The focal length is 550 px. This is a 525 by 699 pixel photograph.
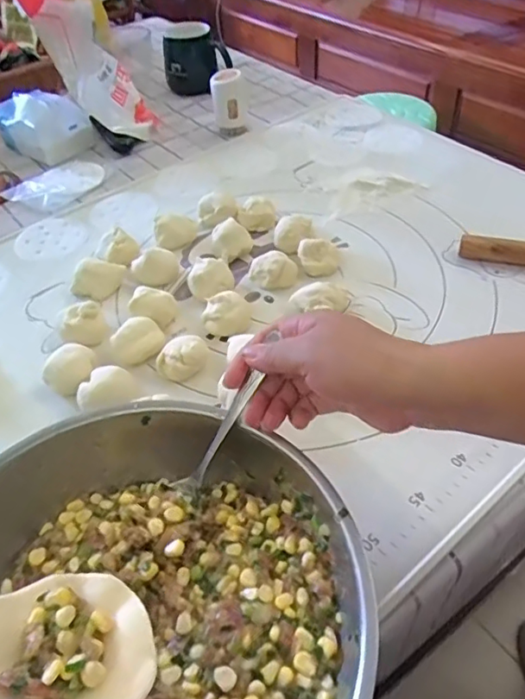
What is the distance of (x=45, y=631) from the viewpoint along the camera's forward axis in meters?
0.25

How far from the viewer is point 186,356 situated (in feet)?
1.59

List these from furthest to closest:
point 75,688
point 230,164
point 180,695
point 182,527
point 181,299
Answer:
point 230,164
point 181,299
point 182,527
point 180,695
point 75,688

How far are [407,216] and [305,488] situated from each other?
427 mm

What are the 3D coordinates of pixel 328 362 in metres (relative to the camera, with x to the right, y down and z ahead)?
(0.037, 0.008, 0.312)

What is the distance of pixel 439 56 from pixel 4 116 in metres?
1.06

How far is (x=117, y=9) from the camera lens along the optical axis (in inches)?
94.69

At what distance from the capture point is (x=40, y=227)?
0.69m

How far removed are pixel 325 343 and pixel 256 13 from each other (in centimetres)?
193.2

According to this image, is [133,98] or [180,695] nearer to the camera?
[180,695]

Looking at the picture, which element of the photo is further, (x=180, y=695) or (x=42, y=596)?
(x=180, y=695)

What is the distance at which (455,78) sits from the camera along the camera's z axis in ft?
4.47

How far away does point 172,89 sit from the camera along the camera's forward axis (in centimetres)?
97.4

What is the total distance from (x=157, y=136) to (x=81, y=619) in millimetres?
746

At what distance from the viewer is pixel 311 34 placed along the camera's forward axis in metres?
1.71

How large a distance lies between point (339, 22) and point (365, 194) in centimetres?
116.6

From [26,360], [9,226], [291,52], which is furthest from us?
[291,52]

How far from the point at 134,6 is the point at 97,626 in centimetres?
254.4

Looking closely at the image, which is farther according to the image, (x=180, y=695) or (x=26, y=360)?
(x=26, y=360)

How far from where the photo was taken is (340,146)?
79.8 cm

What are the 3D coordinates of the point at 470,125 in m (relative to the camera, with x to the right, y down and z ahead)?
(0.550, -0.594, 1.462)

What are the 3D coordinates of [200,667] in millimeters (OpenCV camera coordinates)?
(-34, 175, 303)

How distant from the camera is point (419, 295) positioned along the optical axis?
0.56 m
